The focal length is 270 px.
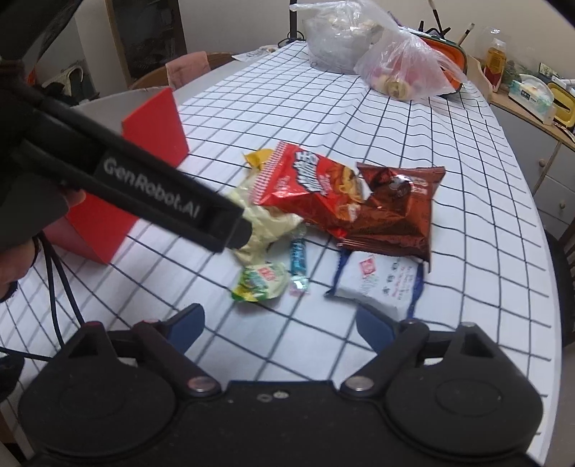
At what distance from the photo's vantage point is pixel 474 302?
0.196 meters

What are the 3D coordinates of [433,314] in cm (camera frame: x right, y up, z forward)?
(12.7, -5.9, 19.5)

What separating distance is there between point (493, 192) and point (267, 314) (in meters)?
0.344

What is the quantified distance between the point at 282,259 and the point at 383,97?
17.62 inches

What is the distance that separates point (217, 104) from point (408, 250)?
17.77 inches

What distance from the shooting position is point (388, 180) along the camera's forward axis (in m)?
0.213

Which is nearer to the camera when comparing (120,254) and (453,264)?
(453,264)

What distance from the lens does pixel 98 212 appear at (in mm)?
219

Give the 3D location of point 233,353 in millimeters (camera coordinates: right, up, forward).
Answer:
(-38, -83, 190)

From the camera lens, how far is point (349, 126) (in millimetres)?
382

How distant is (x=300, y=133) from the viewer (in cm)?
37.6

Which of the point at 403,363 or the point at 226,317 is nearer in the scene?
the point at 403,363

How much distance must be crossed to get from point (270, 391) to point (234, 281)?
17.9 centimetres

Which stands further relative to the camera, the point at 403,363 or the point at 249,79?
the point at 249,79

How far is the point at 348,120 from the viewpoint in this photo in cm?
38.8

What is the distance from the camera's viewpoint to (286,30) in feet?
2.697

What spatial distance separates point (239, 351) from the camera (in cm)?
19.0

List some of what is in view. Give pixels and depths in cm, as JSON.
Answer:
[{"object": "brown foil bag", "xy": [391, 212], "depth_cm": 20.4}, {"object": "blue candy", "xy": [298, 257], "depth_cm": 23.2}, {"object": "green packet", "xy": [260, 282], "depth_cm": 20.8}, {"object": "cream packet", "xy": [262, 223], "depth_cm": 21.7}, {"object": "red chip bag", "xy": [308, 183], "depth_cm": 22.7}, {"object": "red box", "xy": [157, 127], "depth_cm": 27.6}]
